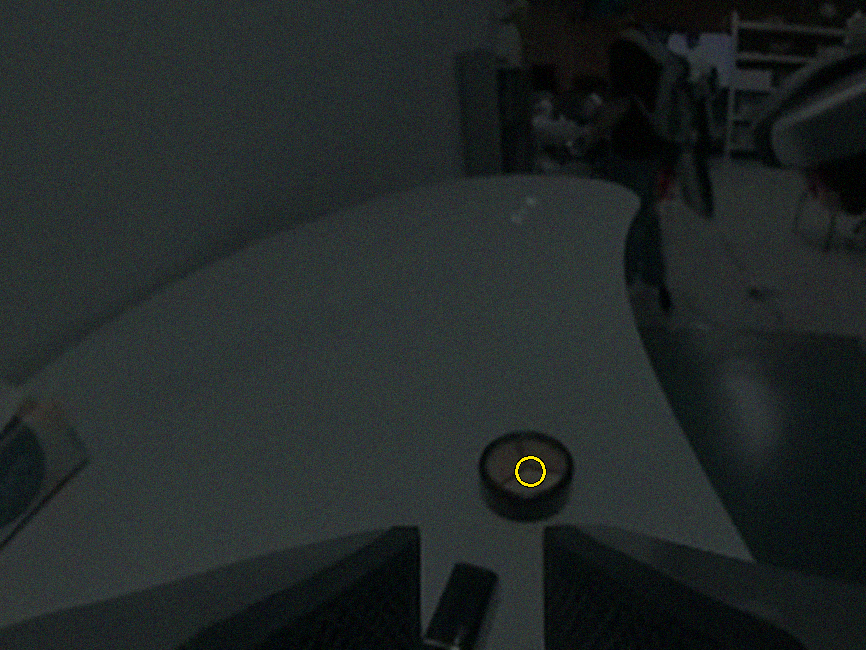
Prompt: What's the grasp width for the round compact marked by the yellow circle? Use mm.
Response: 45

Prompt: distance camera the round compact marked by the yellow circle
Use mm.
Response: 226

